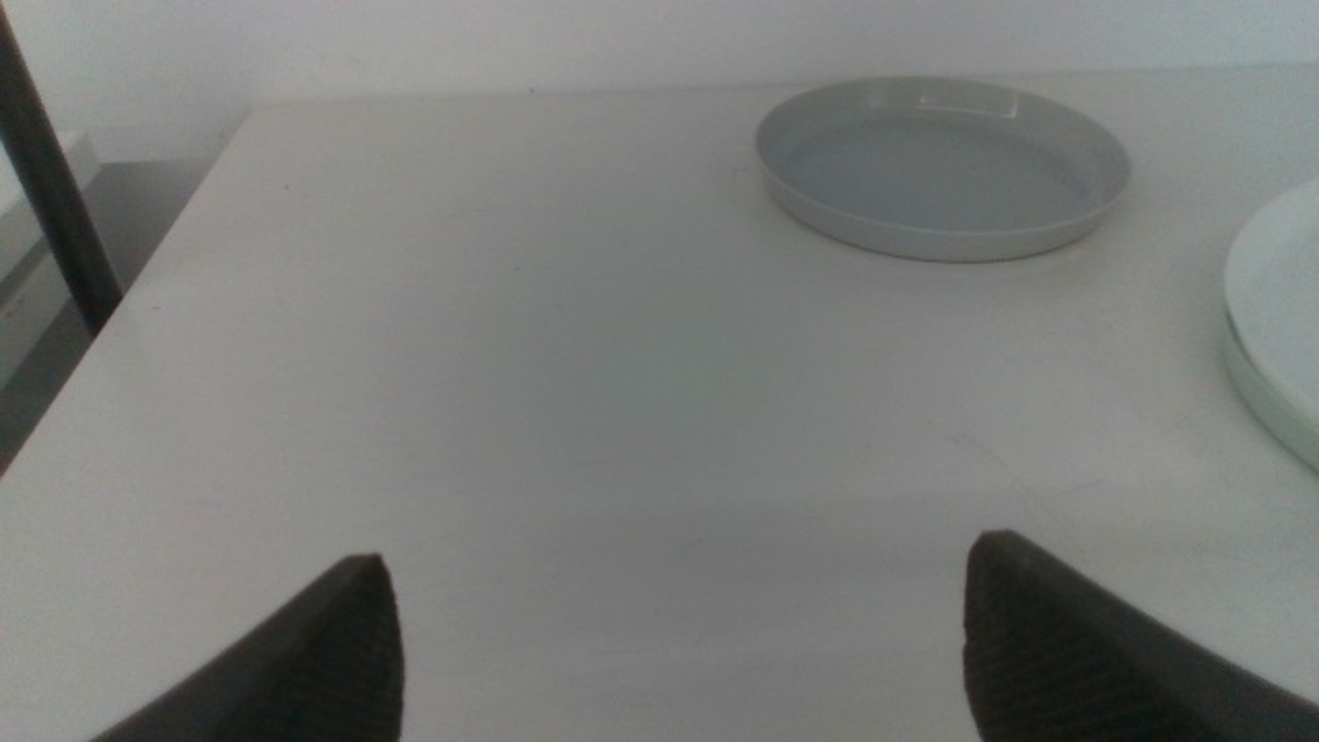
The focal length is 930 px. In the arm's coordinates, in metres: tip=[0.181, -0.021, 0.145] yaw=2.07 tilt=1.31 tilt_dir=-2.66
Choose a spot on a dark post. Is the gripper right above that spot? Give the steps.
Dark post: pixel (25, 124)
Going straight down, the gripper lands: below the image
Gap right in the image ≈ -0.242 m
Gap up in the image ≈ 0.270 m
Image right, in the arm's axes = (cos(yaw), sin(yaw)) = (cos(2.07), sin(2.07)) = (-0.479, 0.878)
Image up, in the arm's axes = (-sin(yaw), cos(yaw)) = (-0.878, -0.479)
Move = gap right × image right + gap up × image up = -0.242 × (-0.479, 0.878) + 0.270 × (-0.878, -0.479) = (-0.121, -0.342) m
New position = tip + move = (0.181, -0.021) + (-0.121, -0.342) = (0.060, -0.363) m
Length of the move = √((-0.121)² + (-0.342)²) = 0.363 m
Lined up (within 0.02 m)? 0.363 ≥ 0.02, so no
